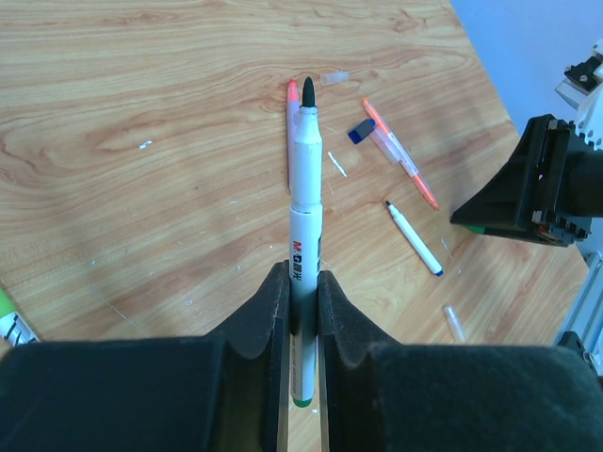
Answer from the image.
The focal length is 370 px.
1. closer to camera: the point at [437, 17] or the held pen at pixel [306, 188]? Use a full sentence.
For the point at [437, 17] versus the held pen at pixel [306, 188], closer to the camera is the held pen at pixel [306, 188].
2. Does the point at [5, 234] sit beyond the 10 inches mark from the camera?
No
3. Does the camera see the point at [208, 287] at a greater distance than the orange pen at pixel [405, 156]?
No
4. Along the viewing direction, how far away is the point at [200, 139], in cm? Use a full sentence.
The point at [200, 139] is at a depth of 25.4 centimeters.
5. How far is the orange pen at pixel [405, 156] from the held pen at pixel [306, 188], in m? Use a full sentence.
The direct distance between the orange pen at pixel [405, 156] and the held pen at pixel [306, 188] works out to 0.285 meters.
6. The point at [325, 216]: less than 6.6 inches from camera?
No
